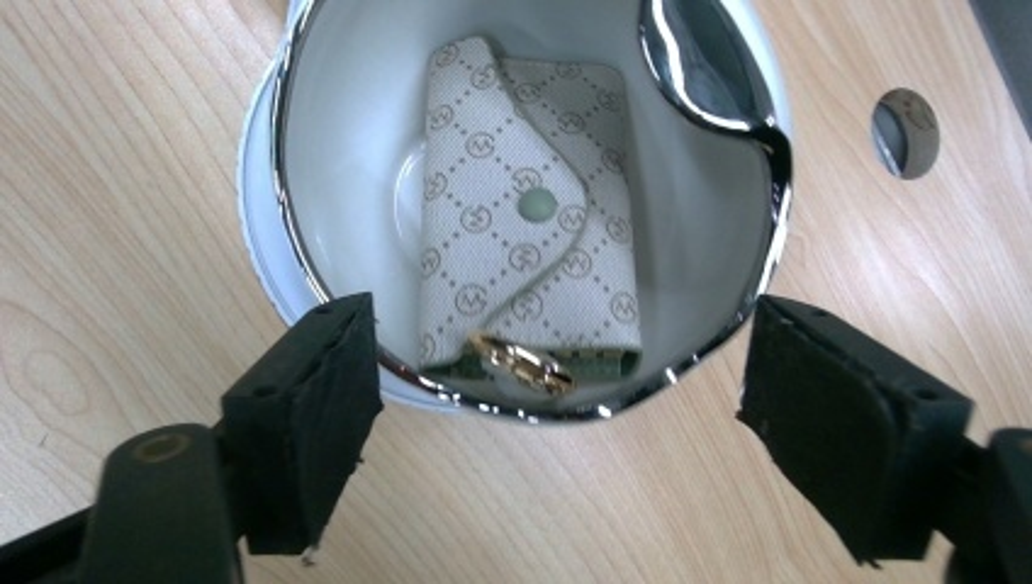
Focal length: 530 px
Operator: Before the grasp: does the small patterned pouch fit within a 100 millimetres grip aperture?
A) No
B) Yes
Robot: B
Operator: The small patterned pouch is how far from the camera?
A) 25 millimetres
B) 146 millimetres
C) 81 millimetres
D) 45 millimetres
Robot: B
